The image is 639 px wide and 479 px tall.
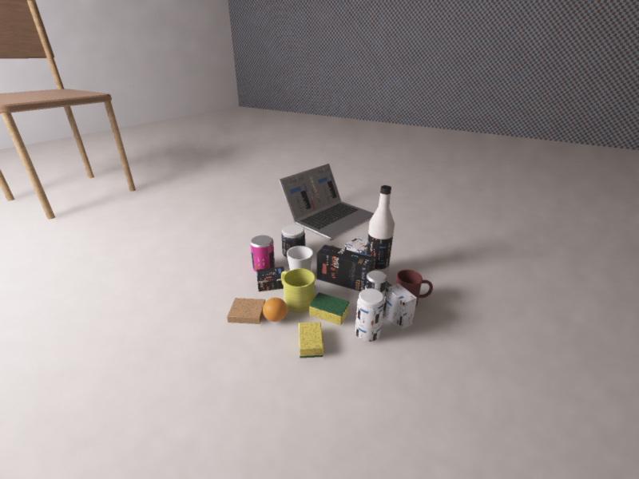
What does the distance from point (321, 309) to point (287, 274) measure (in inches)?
5.63

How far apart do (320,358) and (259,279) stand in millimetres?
325

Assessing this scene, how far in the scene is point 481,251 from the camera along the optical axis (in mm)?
1227

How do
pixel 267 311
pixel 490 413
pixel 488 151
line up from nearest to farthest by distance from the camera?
pixel 490 413
pixel 267 311
pixel 488 151

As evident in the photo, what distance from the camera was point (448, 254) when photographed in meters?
1.21

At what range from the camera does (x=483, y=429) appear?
65.1cm

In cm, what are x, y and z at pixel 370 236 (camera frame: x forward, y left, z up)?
(102.1, -15.6, 0.9)

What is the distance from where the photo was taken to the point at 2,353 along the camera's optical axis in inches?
31.62

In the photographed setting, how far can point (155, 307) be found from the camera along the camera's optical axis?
0.95 meters

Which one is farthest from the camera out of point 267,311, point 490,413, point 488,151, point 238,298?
point 488,151

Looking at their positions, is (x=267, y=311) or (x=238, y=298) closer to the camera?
(x=267, y=311)

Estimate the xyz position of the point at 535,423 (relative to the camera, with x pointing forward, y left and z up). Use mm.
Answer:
(663, -430, -367)

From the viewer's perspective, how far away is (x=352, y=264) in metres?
0.98

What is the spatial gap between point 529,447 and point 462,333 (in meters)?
0.29

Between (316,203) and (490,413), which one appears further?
(316,203)

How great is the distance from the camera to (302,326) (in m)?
0.84

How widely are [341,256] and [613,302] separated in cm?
81.5

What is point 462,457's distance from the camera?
606mm

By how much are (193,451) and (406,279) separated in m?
0.67

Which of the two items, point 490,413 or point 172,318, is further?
point 172,318

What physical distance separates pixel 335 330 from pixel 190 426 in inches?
15.44

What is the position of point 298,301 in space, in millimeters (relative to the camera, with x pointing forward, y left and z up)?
(914, 58, -170)

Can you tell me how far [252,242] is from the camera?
1056 millimetres
